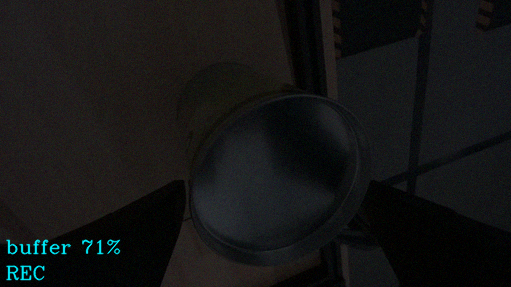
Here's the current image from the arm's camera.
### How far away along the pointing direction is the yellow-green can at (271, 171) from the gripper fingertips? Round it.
2 centimetres

